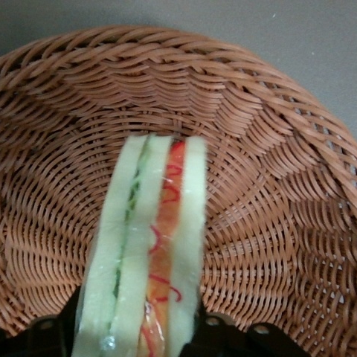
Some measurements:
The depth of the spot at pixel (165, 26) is 7.0 inches.
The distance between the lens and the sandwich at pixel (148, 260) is 4.7 inches.
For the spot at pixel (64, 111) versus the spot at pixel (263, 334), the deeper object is the spot at pixel (64, 111).
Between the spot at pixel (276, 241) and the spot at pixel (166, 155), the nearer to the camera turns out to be the spot at pixel (166, 155).
